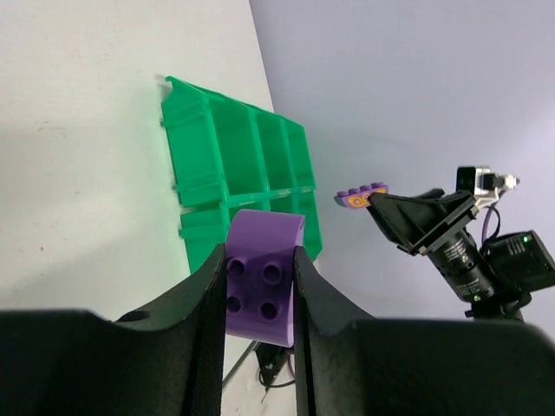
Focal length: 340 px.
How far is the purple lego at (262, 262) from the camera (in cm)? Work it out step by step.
Actual size: about 5.6 cm
Edges: (255, 339), (267, 211)
Size in the image = sqrt((267 - 255)^2 + (339 - 211)^2) = 129 px
Distance from the camera = focal length * actual size / size in the image = 340 * 5.6 / 129 = 14.8 cm
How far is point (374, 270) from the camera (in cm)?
86.1
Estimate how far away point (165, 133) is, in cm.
45.8
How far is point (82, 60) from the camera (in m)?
0.356
